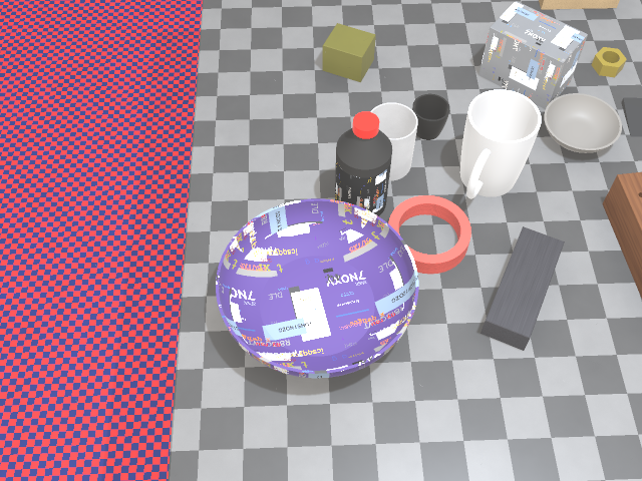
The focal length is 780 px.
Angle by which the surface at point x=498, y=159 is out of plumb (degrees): 2
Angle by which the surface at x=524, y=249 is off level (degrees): 0
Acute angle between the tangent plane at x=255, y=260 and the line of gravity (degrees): 50
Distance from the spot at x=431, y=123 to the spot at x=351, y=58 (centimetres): 16
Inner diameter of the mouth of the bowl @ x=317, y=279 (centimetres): 22
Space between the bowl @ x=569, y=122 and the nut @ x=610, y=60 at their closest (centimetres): 8
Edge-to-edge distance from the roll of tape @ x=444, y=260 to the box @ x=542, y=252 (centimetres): 5
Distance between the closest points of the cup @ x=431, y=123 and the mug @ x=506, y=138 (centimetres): 4
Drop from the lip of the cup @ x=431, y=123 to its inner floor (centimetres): 4
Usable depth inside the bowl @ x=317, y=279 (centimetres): 6
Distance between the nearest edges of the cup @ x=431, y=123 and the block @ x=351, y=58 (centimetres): 10
